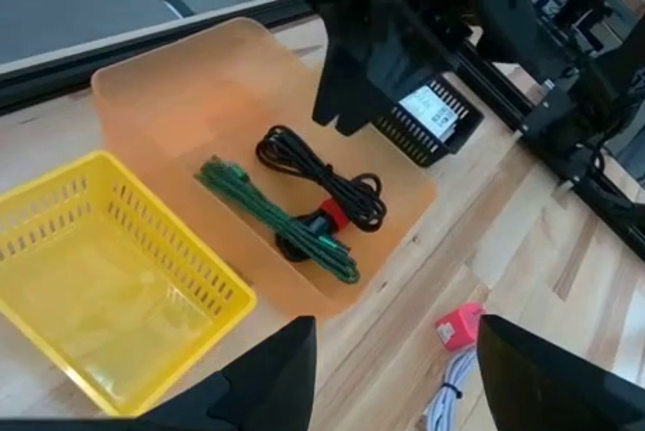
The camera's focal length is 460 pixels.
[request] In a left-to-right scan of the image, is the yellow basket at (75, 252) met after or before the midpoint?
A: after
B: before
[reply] B
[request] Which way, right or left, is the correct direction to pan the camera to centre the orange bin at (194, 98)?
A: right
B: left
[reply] B
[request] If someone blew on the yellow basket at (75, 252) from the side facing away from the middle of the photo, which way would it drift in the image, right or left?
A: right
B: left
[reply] A
